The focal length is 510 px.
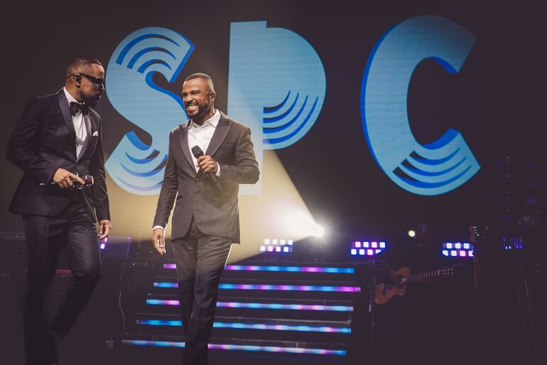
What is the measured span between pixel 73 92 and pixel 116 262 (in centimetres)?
326

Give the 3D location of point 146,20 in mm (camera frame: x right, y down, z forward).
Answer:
(-1959, -2492, 7805)

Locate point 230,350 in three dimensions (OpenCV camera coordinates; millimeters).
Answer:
(-436, 1702, 5129)

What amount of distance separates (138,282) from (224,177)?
340 cm

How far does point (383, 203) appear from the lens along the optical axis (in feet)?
23.9

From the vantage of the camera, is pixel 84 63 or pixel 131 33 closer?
pixel 84 63

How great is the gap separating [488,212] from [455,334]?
1694 mm

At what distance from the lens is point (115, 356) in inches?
200

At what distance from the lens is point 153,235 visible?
10.5 ft

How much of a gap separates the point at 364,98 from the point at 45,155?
5230 mm

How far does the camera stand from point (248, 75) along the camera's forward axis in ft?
24.3

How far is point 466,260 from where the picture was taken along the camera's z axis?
21.1ft

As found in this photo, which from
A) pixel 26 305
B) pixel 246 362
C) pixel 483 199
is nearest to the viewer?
pixel 26 305

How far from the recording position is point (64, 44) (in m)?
8.09

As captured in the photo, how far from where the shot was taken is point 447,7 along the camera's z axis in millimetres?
7145

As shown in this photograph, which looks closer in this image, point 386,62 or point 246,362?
point 246,362

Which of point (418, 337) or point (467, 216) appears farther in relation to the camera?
point (467, 216)

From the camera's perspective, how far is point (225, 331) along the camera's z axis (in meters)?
5.46

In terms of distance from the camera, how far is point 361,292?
222 inches

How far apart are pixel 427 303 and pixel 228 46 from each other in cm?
461

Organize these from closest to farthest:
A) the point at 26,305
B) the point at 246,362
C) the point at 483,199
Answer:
the point at 26,305 < the point at 246,362 < the point at 483,199

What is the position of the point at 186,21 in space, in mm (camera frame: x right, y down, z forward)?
(-1337, -2466, 7758)

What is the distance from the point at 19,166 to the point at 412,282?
451 centimetres
